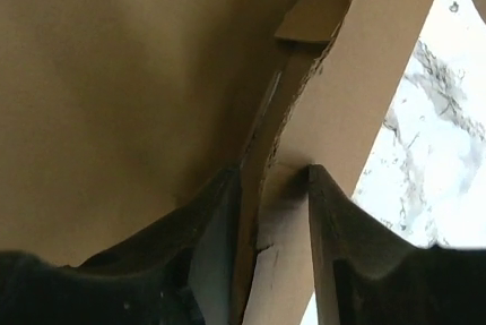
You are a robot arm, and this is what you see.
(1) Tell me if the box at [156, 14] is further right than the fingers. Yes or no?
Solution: No.
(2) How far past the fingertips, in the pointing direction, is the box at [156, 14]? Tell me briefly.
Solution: Still 5 cm.
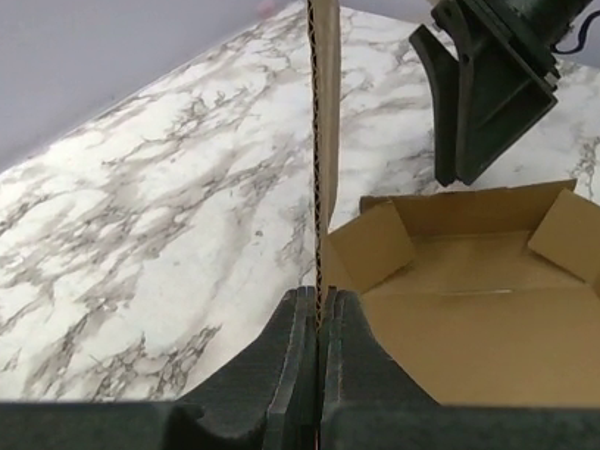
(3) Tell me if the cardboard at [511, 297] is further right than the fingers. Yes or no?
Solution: Yes.
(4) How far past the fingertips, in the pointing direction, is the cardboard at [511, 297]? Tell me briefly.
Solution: Still 16 cm.
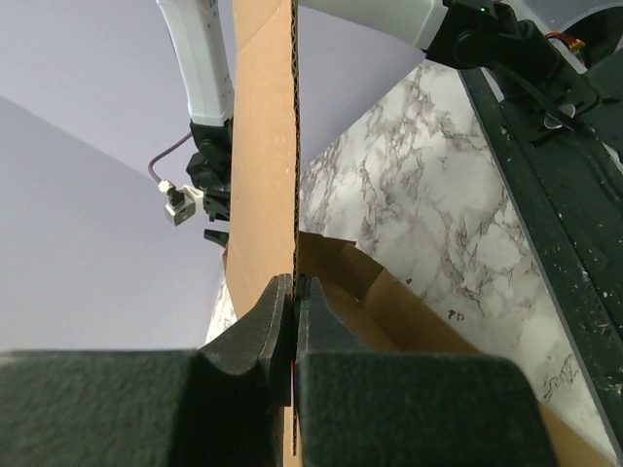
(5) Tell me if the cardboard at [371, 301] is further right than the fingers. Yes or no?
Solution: Yes.
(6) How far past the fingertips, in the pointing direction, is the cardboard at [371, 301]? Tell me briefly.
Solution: Still 17 cm.
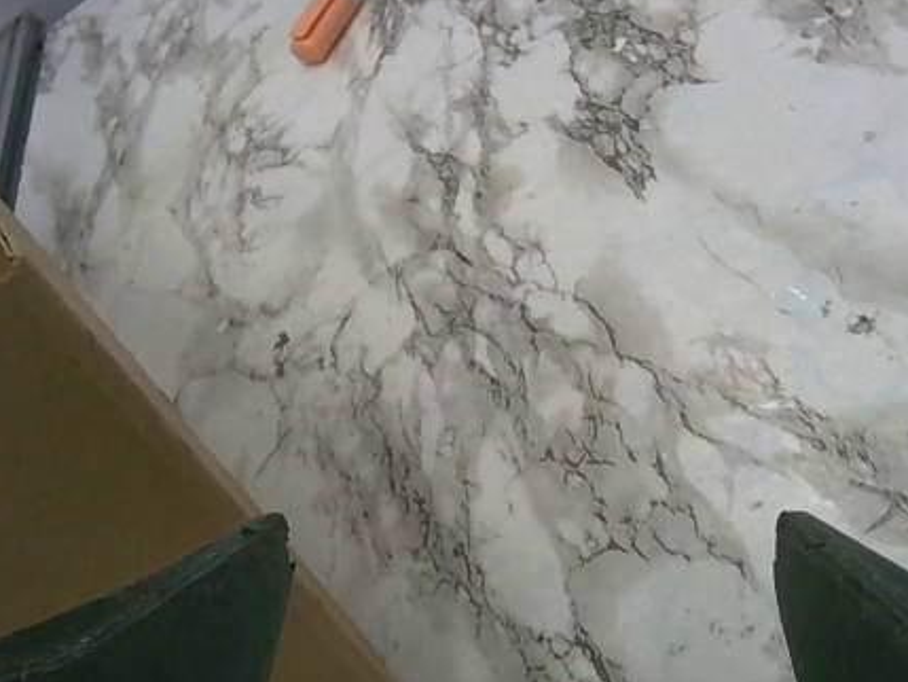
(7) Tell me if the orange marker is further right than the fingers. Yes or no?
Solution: No.
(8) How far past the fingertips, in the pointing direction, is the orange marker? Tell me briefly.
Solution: Still 40 cm.
